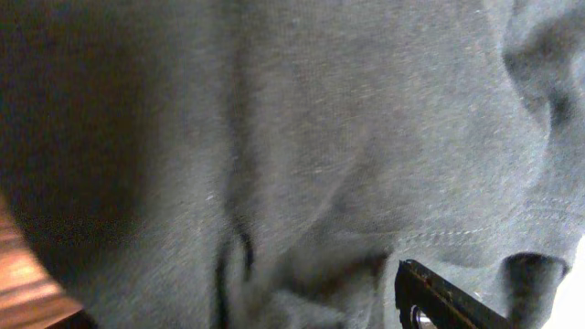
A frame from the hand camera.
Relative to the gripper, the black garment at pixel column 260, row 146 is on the left.
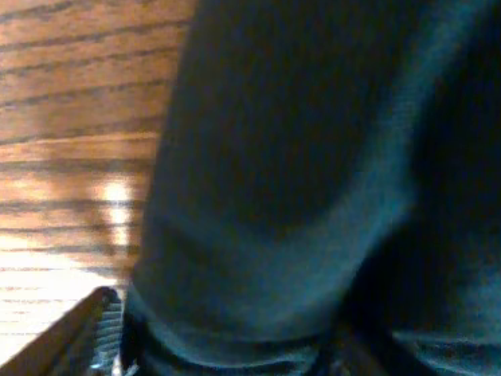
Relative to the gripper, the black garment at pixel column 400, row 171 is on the right.
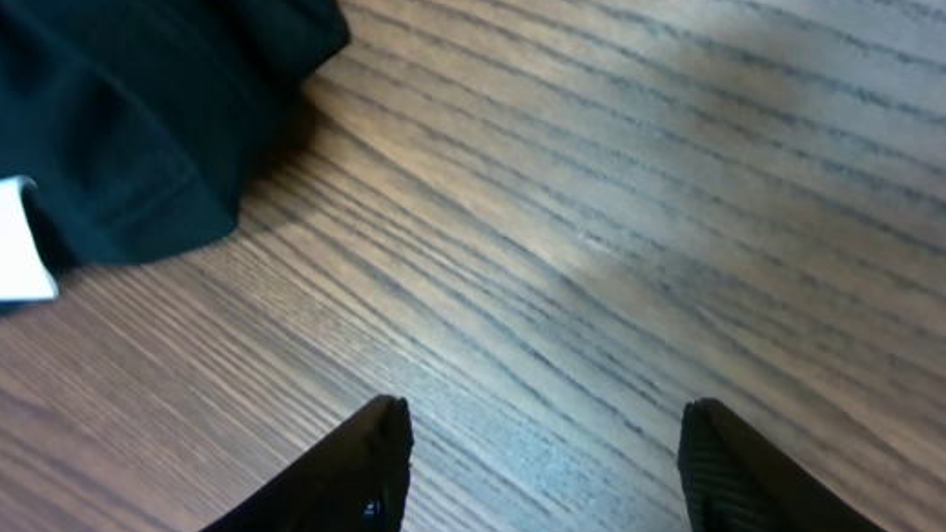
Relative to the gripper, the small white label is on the left.
